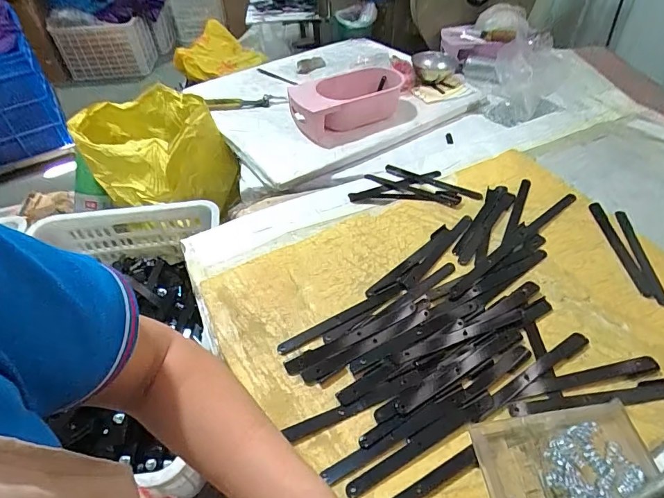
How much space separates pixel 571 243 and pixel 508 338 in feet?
0.859

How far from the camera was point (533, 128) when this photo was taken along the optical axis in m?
1.020

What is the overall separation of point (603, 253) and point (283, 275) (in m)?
0.561

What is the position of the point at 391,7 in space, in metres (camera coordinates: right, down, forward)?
(0.209, -0.848, 1.455)

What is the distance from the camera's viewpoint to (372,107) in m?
1.029

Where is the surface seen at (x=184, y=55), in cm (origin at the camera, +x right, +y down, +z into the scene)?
(-73.5, -96.0, 206.1)

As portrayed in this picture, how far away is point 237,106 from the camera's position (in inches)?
43.49

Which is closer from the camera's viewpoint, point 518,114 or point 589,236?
point 589,236

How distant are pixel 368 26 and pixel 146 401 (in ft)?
4.967

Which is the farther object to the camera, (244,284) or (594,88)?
(594,88)

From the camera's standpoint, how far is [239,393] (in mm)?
340

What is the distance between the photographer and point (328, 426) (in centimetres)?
53.7

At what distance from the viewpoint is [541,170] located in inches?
35.21

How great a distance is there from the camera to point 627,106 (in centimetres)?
106.5

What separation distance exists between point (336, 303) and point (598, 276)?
1.443 feet

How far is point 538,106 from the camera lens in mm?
1108

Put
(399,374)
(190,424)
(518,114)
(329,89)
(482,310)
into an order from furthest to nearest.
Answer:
1. (518,114)
2. (329,89)
3. (482,310)
4. (399,374)
5. (190,424)

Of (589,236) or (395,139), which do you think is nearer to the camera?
(589,236)

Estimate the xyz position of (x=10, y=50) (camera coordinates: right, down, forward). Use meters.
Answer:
(-1.701, -1.049, 2.197)

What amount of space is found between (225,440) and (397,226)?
54.9 centimetres

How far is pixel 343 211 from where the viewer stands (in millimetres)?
839

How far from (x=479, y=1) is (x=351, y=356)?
1.337 m

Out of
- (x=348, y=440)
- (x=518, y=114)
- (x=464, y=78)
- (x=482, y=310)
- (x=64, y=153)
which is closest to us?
(x=348, y=440)
